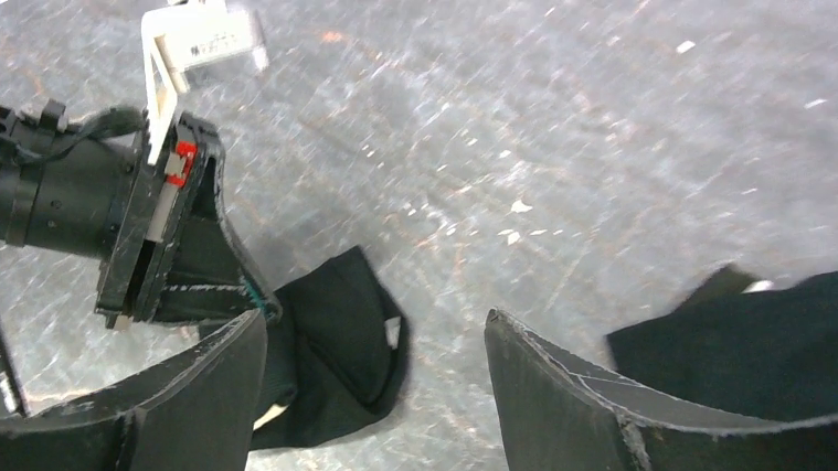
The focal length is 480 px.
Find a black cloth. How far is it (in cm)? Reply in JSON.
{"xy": [336, 366], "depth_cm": 29.0}
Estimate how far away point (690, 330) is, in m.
0.26
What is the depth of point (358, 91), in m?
0.39
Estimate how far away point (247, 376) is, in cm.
12.5
